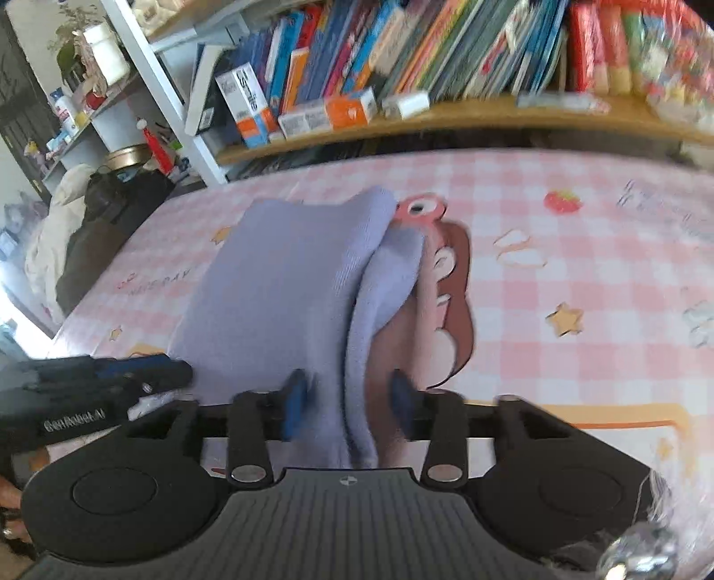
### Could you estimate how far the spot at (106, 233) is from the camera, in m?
0.549

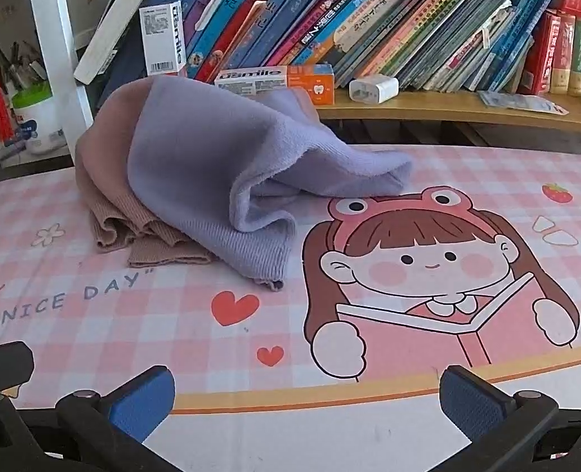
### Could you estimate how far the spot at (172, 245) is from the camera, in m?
0.340

